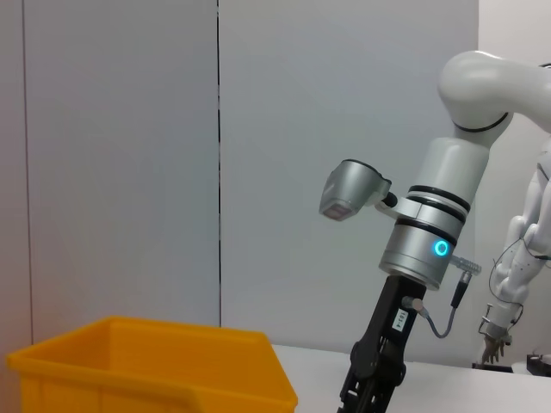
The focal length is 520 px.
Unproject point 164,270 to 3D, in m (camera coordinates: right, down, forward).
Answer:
(-0.146, 0.086, 0.734)

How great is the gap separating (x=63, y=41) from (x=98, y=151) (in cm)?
12.1

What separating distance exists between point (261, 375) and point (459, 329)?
1.286 feet

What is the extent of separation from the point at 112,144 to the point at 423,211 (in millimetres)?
361

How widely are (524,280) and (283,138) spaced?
128.5 cm

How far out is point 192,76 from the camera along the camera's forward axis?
794mm

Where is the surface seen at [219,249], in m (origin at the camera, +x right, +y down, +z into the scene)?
(-0.086, 0.070, 0.891)

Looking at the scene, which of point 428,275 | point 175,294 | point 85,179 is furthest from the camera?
point 175,294

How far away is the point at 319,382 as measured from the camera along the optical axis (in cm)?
69.8

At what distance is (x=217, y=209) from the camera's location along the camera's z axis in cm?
88.3

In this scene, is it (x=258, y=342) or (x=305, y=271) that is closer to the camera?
(x=258, y=342)

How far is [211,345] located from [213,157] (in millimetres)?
408

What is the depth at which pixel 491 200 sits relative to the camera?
2.339 m

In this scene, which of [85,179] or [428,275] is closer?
[428,275]

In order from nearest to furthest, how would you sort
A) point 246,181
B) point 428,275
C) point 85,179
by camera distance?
point 428,275 → point 85,179 → point 246,181

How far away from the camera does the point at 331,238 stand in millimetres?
826

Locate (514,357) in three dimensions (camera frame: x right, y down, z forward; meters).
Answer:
(1.018, 0.619, 2.203)

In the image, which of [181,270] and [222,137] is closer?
[181,270]

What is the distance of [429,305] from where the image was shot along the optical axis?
2.590 ft

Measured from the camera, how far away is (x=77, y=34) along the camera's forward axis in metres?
0.565

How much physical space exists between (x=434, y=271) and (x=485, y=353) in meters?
1.742

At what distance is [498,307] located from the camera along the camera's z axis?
6.087 feet

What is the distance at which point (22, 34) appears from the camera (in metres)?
0.496
